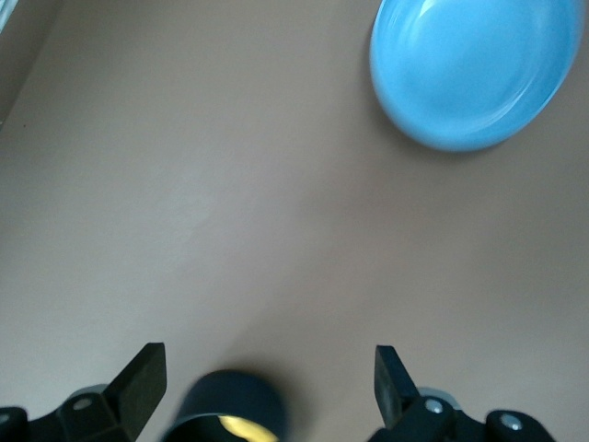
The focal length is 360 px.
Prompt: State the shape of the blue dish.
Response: It is round with a smooth, curved rim.

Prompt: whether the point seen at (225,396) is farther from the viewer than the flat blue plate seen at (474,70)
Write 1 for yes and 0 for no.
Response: 1

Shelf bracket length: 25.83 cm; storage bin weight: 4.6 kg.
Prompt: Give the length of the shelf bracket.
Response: 25.83 cm

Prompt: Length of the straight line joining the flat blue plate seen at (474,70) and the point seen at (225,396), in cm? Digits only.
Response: 47.1

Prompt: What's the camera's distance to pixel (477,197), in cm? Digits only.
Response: 41.5

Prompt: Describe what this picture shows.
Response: A blue dish and a dark, round object with yellow inside it sit on a plain pale surface, with two black gripper fingers at the bottom edge.

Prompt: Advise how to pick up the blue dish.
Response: Grip it gently by the rim.

